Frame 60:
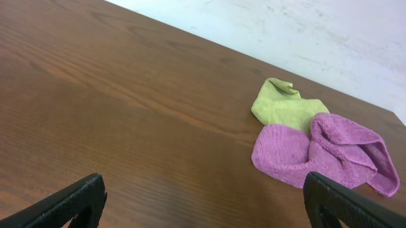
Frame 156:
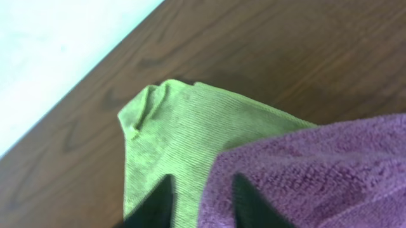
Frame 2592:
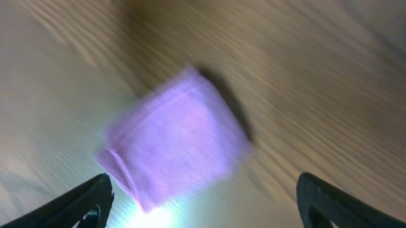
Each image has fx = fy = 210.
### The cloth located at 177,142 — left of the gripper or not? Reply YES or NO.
YES.

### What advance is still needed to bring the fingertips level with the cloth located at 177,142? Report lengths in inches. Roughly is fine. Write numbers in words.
Four inches.

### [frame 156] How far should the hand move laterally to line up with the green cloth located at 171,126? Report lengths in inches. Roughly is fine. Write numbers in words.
One inch left.

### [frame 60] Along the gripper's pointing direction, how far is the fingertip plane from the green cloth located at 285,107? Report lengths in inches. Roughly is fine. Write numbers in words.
Eleven inches.

